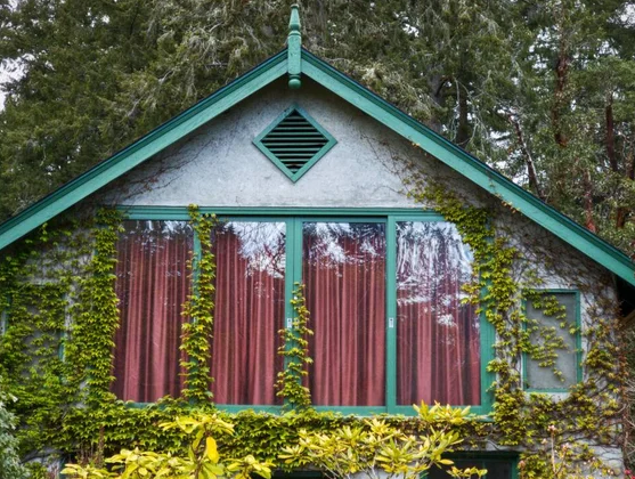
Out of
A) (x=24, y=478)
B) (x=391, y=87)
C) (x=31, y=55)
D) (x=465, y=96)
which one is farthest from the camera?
(x=31, y=55)

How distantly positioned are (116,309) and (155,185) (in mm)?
1536

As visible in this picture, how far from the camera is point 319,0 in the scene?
19.0 meters

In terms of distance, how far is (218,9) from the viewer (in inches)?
701

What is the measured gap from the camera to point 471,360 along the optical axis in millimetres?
9398

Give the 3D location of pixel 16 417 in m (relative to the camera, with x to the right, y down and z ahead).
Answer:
(-3.05, 1.81, 8.16)

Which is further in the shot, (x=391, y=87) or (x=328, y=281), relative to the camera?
(x=391, y=87)

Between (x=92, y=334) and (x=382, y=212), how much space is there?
366 cm

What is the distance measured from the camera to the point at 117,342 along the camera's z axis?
9.44 m

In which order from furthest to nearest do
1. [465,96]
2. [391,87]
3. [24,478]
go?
[465,96]
[391,87]
[24,478]

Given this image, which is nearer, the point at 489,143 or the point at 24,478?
the point at 24,478

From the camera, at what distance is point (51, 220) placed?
9.51 metres

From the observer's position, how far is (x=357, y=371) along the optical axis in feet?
30.8

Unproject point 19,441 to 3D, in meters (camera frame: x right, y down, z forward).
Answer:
(-3.20, 2.18, 8.66)

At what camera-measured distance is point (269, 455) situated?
9.16m

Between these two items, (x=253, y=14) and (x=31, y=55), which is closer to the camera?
(x=253, y=14)

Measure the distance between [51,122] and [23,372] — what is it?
13354mm

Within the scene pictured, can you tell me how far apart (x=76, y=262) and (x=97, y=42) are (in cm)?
1648

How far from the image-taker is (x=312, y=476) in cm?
927

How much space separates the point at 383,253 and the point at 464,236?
97 cm

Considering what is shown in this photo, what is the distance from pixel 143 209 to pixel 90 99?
1356cm

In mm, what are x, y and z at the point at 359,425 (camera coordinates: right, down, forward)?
(475, 2101, 9103)

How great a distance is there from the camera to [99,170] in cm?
908
